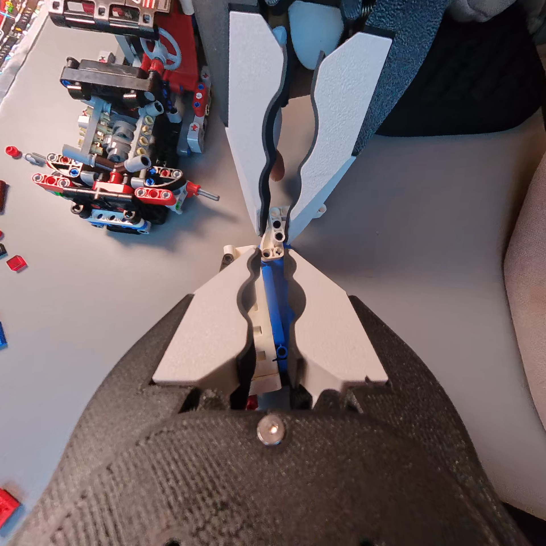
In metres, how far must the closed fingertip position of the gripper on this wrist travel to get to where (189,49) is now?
0.155

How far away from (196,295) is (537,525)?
0.795 ft

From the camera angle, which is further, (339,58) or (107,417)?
(339,58)

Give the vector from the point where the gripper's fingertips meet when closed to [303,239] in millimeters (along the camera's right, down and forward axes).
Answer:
(24, -12, 24)

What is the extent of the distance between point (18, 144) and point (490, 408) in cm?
40.1

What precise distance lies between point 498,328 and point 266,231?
0.186m

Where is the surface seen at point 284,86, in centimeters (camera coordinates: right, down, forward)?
(0.5, -8.5, 10.4)

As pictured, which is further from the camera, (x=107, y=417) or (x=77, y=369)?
(x=77, y=369)

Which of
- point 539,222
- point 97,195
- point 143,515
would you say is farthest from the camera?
point 539,222

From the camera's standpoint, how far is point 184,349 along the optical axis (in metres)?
0.072

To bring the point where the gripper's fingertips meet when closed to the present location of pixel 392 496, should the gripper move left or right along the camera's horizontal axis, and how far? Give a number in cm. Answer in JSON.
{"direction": "right", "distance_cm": 2.2}

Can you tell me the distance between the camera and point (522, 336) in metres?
0.165

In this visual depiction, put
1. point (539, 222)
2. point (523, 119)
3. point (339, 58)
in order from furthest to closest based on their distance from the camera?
point (523, 119)
point (539, 222)
point (339, 58)

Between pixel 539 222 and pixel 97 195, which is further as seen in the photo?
pixel 539 222

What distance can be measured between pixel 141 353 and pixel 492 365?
22.4cm

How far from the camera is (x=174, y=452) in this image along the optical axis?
0.153 feet

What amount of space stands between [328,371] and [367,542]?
3.3 cm

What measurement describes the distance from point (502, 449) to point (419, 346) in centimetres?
8.2

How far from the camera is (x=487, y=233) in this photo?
18.6 cm

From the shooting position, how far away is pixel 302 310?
9.7 centimetres

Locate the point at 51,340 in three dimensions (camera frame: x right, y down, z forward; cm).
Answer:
(-14.7, 4.5, 15.2)

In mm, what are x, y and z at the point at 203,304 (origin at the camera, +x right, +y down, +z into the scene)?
(-27, 12, 90)

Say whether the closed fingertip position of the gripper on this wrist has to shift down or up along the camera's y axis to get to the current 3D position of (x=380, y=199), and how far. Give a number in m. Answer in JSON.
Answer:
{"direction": "up", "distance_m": 0.045}

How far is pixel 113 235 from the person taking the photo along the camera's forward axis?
0.169m

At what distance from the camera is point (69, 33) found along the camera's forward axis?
0.201 m

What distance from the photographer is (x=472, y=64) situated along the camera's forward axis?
0.192 metres

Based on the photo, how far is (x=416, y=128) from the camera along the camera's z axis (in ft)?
0.634
